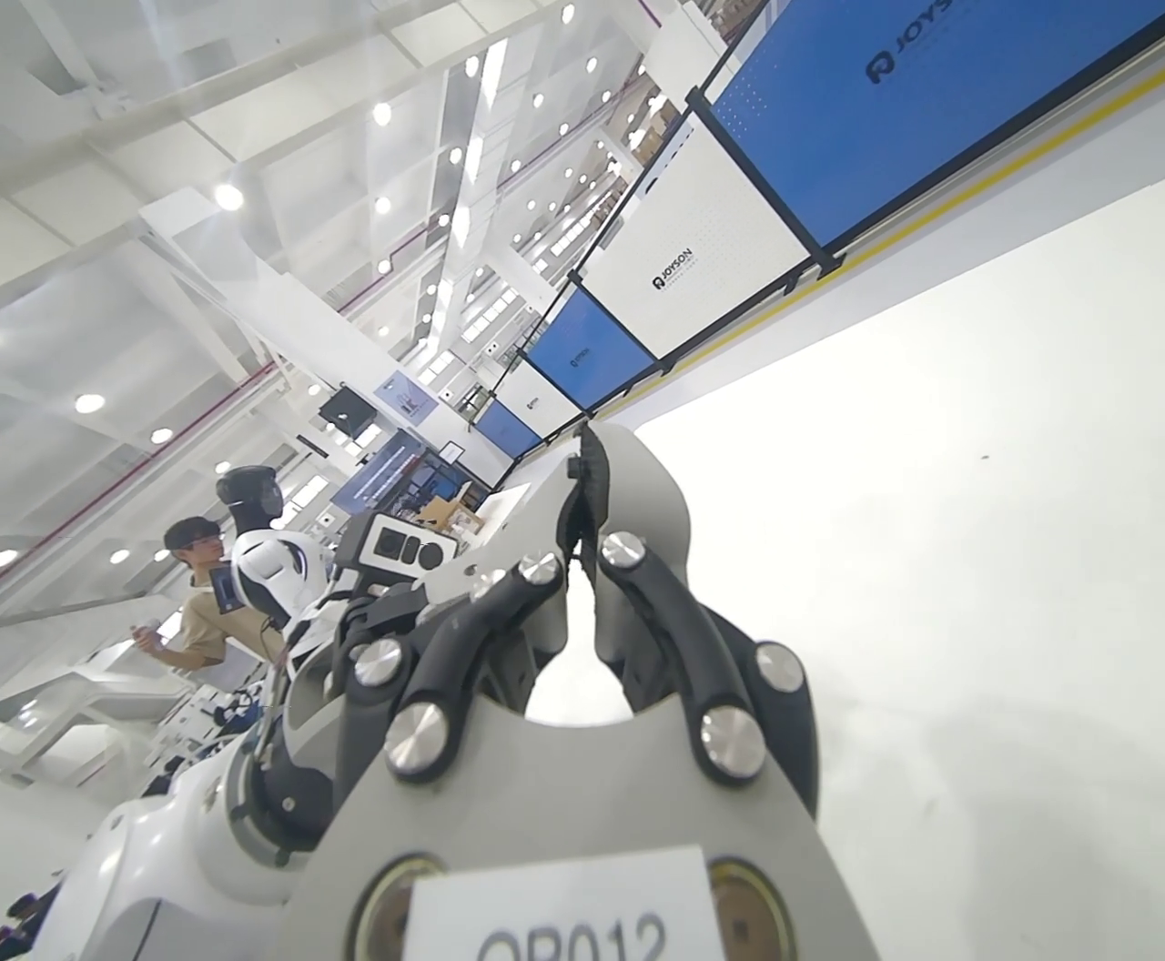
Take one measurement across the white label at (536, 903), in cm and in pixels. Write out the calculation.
Real size ≈ 3.4 cm
Edges: (410, 903), (712, 903)
Size in pixels = 712 − 410 = 302 px
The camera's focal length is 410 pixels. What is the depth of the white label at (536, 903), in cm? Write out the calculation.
Distance = focal length × real size ÷ size in pixels = 410 × 3.4 ÷ 302 = 4.6 cm
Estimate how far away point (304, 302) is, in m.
3.673
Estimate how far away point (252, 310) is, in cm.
346.9
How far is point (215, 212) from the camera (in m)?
2.971
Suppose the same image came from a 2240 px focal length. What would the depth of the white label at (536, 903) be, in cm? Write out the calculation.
Distance = focal length × real size ÷ size in pixels = 2240 × 3.4 ÷ 302 = 25.2 cm
